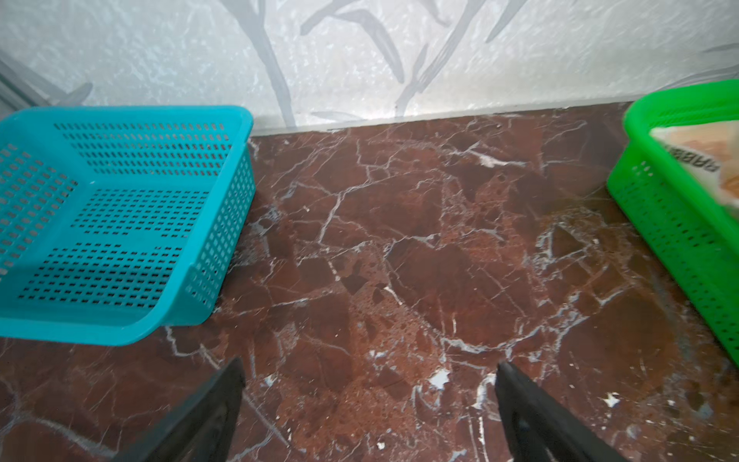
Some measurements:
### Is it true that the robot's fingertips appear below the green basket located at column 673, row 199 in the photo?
Yes

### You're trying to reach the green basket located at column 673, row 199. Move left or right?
Right

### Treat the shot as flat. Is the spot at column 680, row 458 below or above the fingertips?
Below

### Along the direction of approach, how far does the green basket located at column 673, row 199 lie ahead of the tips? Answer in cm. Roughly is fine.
18 cm

